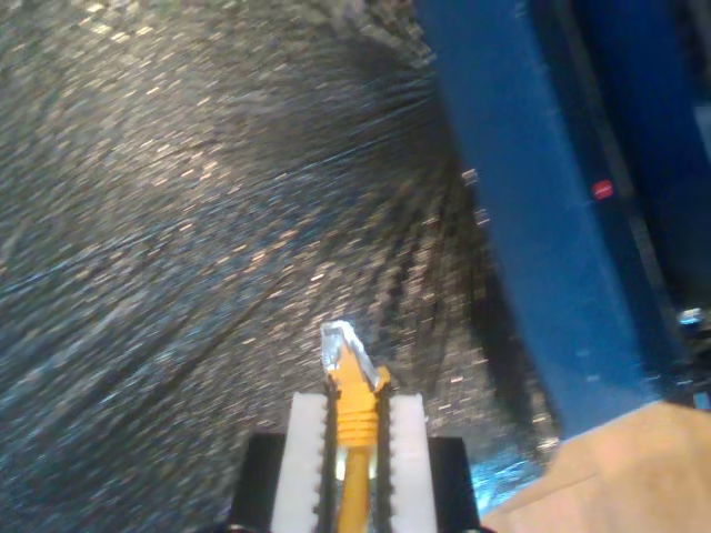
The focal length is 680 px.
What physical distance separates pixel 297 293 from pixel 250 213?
51mm

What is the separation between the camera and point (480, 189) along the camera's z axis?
418 millimetres

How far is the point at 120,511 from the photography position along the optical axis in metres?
0.351

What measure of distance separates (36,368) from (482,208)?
10.45 inches

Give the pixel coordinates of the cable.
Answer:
(353, 444)

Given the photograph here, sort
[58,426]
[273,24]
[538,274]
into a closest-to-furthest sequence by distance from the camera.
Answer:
[58,426] → [273,24] → [538,274]

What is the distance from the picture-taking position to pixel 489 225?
41.4cm

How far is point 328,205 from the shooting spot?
38.3 centimetres

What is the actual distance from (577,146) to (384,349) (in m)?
0.181

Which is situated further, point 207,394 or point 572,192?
point 572,192

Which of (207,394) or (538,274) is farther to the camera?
(538,274)

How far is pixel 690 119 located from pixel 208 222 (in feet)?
0.847

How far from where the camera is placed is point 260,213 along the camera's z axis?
1.233 feet

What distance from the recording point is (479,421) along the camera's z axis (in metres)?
0.384

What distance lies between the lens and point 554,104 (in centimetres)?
43.2

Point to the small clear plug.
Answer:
[336,339]

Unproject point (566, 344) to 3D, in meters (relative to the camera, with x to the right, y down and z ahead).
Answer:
(0.128, 0.051, 0.430)

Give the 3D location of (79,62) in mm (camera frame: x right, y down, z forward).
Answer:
(-151, -107, 363)

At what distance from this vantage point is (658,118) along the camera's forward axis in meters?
0.373
